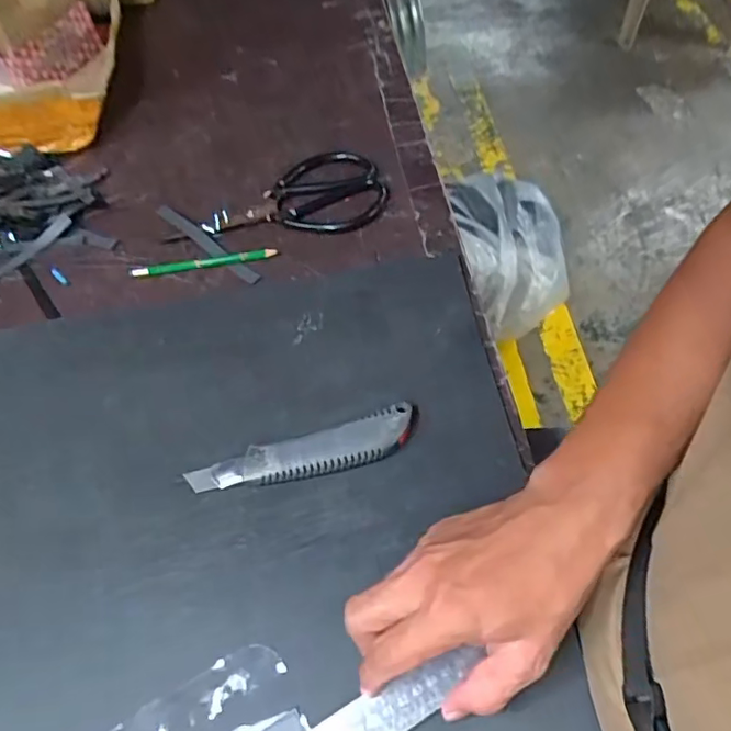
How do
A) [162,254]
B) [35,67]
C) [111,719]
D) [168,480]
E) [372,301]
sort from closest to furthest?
[111,719]
[168,480]
[372,301]
[162,254]
[35,67]

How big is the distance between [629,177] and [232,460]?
64.64 inches

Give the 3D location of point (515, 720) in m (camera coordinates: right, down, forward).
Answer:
(0.084, 0.200, 0.347)

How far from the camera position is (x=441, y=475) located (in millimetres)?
439

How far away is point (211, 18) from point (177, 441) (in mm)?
757

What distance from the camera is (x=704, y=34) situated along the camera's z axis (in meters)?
2.184

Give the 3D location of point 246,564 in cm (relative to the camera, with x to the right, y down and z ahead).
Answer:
(-8.0, 13.4, 41.3)

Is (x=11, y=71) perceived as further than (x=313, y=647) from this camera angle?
Yes

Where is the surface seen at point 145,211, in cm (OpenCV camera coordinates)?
(-21.9, -15.3, 61.2)

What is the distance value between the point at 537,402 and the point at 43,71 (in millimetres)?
1069

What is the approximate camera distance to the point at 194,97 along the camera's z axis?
2.298ft

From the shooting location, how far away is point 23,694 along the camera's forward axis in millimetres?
383

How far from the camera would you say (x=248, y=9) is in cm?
88.0

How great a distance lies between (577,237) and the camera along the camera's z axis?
1638mm

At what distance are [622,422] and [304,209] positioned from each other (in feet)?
1.217

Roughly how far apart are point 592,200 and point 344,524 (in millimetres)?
1520

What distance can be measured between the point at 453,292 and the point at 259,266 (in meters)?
0.182

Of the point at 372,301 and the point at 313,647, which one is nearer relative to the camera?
the point at 313,647

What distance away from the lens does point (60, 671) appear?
1.274 ft

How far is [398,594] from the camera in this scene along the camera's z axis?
1.101 ft

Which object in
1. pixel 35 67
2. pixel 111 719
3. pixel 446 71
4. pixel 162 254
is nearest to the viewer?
pixel 111 719

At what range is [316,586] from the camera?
401 mm

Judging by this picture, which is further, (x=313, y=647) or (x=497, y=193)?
(x=497, y=193)
